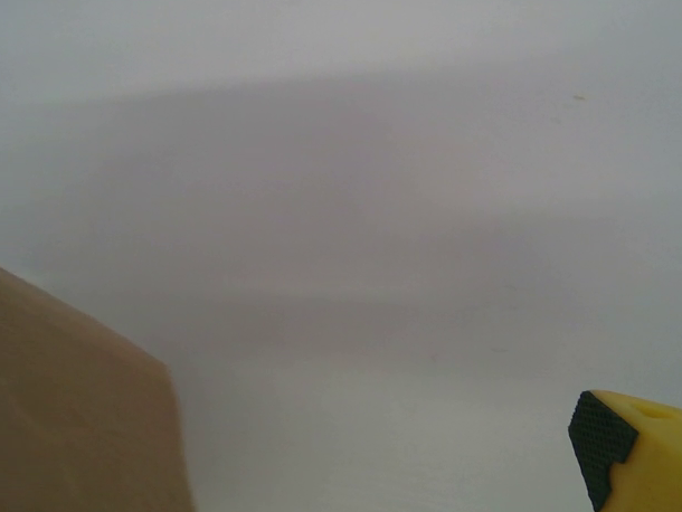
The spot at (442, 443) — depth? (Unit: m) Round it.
It's about 0.20 m away.
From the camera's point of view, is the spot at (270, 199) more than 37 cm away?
No
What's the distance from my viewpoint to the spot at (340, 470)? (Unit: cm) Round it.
About 21 cm from the camera.
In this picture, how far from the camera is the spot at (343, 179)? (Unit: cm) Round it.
27 cm.
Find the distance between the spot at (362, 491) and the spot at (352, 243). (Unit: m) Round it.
Around 0.13 m, point to point.
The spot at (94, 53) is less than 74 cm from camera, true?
Yes
